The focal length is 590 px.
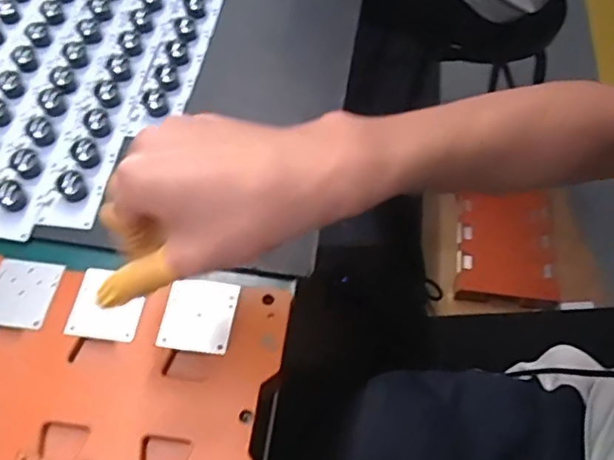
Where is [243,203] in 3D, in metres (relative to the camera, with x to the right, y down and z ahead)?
(-0.030, -0.012, 0.272)

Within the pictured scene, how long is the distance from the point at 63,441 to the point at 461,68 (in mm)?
1087

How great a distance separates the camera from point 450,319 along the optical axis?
0.98m

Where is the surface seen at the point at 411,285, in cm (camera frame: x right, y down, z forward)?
(17.9, 9.5, 100.1)

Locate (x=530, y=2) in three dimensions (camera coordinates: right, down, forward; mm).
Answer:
(334, -341, 876)

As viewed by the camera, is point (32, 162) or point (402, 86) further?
point (402, 86)

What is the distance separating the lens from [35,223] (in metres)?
0.45

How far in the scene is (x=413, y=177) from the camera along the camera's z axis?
0.31m

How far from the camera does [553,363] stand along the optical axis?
1.782 ft

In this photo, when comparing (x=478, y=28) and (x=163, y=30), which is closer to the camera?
(x=163, y=30)

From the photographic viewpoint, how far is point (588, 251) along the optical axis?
1110mm

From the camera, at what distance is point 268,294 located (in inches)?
15.18

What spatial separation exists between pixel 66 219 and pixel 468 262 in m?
0.74

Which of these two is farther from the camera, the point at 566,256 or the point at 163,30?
the point at 566,256

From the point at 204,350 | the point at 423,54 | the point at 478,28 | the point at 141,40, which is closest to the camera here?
the point at 204,350

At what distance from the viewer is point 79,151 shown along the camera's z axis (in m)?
0.46

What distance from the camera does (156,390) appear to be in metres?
0.35

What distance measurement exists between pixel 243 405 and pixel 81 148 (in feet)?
0.82

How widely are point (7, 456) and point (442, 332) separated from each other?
2.585 ft

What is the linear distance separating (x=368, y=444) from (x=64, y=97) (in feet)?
1.32

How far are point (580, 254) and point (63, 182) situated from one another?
38.58 inches

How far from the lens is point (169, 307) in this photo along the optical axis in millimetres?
381

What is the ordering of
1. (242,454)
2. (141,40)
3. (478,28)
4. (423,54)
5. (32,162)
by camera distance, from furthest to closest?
1. (423,54)
2. (478,28)
3. (141,40)
4. (32,162)
5. (242,454)
